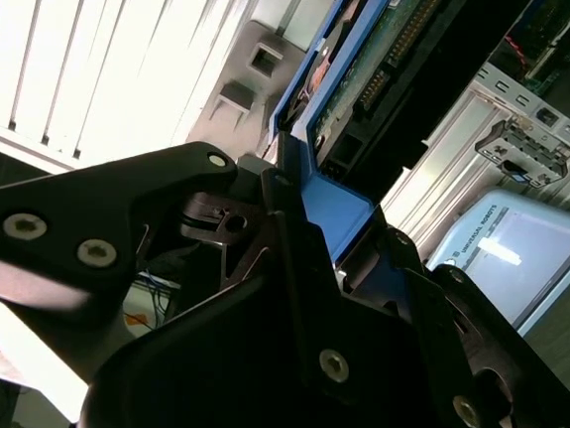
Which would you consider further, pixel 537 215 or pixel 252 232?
pixel 537 215

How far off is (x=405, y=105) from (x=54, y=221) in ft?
0.320

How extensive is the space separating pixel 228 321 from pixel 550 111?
1.102ft

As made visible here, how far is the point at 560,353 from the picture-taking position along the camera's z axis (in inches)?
81.22

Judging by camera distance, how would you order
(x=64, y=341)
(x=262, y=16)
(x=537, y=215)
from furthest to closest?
(x=537, y=215) → (x=262, y=16) → (x=64, y=341)

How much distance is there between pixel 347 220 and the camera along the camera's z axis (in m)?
0.131

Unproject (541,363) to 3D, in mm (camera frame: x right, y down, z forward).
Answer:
(64, 37, 97)

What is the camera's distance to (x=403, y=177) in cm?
52.3

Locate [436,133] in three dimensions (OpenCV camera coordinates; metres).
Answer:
(0.193, -0.102, 0.492)

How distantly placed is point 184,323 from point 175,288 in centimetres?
139.4

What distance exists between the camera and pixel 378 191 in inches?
5.19

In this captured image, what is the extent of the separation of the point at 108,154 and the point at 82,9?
0.557 feet

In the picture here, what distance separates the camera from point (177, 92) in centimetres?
46.4

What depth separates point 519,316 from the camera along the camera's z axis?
2.048 feet

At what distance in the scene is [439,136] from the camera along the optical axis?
0.494m

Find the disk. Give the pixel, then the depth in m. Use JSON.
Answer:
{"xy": [373, 61], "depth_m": 0.126}

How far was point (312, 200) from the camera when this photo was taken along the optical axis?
0.129 m

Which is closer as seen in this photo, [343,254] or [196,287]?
[343,254]
